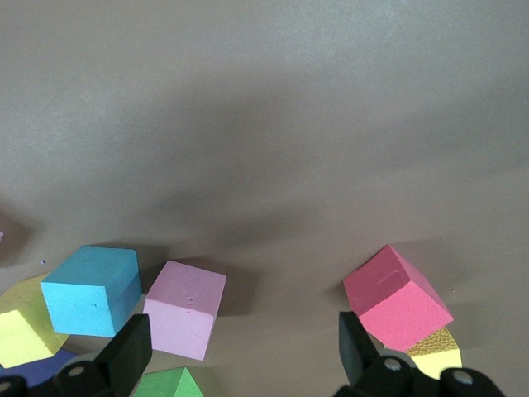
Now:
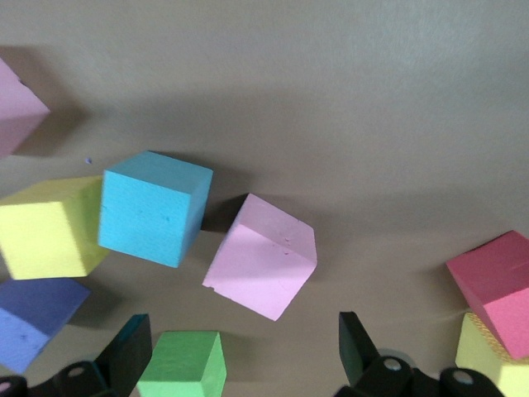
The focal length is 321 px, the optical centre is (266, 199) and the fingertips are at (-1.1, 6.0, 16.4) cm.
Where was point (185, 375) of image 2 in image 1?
out of view
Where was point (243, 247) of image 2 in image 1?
[155, 314]
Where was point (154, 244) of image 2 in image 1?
[93, 324]
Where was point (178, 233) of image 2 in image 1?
[107, 313]
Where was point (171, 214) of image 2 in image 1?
[96, 301]
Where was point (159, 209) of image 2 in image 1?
[87, 300]
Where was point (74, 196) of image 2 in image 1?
[30, 299]
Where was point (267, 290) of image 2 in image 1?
[186, 340]
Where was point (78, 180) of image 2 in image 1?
[36, 281]
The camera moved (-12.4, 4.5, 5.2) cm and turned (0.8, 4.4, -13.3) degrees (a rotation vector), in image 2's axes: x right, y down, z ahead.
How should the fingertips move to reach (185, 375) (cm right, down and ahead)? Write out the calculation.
Match in image 1: out of view, so can't triangulate
Depth ≈ 27.8 cm
Right of the camera = (x - centre x) · depth / focal length = (185 - 266) · 27.8 / 321 = -7.0 cm
Down from the camera = (y - centre y) · depth / focal length = (375 - 199) · 27.8 / 321 = 15.2 cm
Offset = (right, down, depth) - fingertips = (-7.0, 15.2, 27.8) - (-1.1, 6.0, 16.4) = (-5.9, 9.2, 11.4) cm
Between the fingers? no
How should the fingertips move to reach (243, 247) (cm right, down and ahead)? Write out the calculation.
Match in image 1: (155, 314)
Lens distortion: small
Without the rotation = (155, 314) rotated by (-0.8, -4.4, 13.3) degrees = (101, 290)
Disparity in x = 101 - 243 = -142 px
Pixels from centre = 101 - 266 = -165 px
Depth = (focal length · move right - pixels from centre · move ahead) / disparity = (321 · (-12.4) - (-165) · 5.2) / (-142) = (-3980.4 - (-858)) / (-142) = -3122.4 / (-142) = 22.0 cm
Right of the camera = (x - centre x) · depth / focal length = (243 - 266) · 22.0 / 321 = -1.6 cm
Down from the camera = (y - centre y) · depth / focal length = (247 - 199) · 22.0 / 321 = 3.3 cm
Offset = (right, down, depth) - fingertips = (-1.6, 3.3, 22.0) - (-1.1, 6.0, 16.4) = (-0.5, -2.7, 5.6) cm
Between the fingers? no
